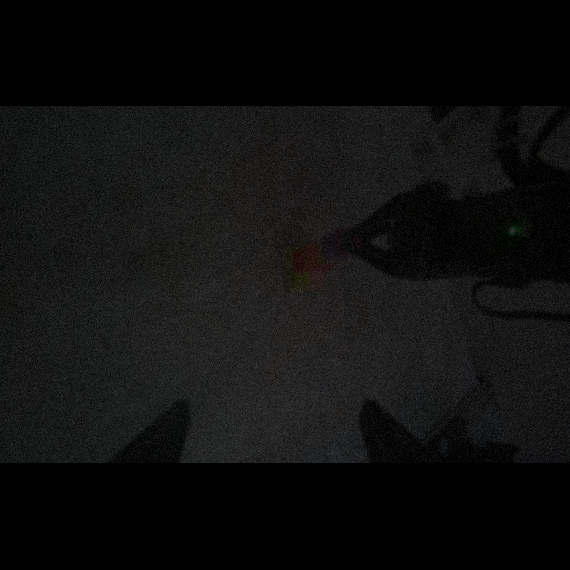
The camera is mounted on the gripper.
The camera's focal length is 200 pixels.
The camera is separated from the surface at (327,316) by 0.369 m.
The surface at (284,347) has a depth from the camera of 0.320 m.
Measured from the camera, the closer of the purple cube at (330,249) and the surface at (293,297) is the purple cube at (330,249).
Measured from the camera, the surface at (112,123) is 0.264 m away.
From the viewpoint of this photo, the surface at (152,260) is 0.258 m away.
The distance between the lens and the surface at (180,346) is 0.256 m.
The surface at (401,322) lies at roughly 0.465 m from the camera.
